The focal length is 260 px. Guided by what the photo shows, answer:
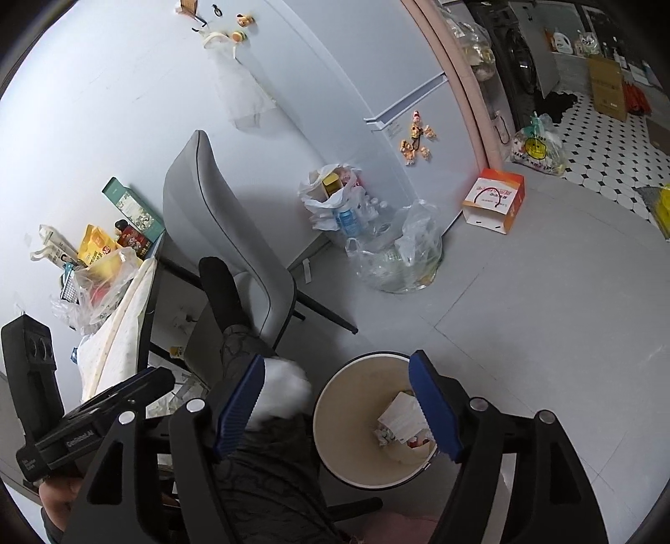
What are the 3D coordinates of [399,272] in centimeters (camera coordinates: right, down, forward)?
(22.9, -5.1, 89.0)

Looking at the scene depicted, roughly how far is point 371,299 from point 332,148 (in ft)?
2.161

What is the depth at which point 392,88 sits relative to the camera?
0.597 meters

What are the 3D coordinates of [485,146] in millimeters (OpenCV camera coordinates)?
(646, -606, 847)

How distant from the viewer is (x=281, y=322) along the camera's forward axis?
26.30 inches

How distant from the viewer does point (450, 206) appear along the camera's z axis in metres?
0.927

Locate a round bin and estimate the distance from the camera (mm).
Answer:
(335, 423), 460 mm

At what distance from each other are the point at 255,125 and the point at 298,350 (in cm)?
103.2

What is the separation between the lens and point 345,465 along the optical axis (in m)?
0.384

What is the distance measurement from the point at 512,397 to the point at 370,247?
2.264 ft

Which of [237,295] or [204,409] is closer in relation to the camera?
[204,409]

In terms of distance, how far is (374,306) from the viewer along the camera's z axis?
1.026 meters

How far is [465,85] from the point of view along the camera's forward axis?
64.8cm

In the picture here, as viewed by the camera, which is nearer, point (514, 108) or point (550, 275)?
point (550, 275)

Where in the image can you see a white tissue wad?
[284,387]

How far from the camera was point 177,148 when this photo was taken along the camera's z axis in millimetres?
823

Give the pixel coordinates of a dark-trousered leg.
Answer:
(268, 460)

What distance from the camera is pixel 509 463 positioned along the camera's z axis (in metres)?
0.447

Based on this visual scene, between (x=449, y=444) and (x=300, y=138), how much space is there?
1257 millimetres
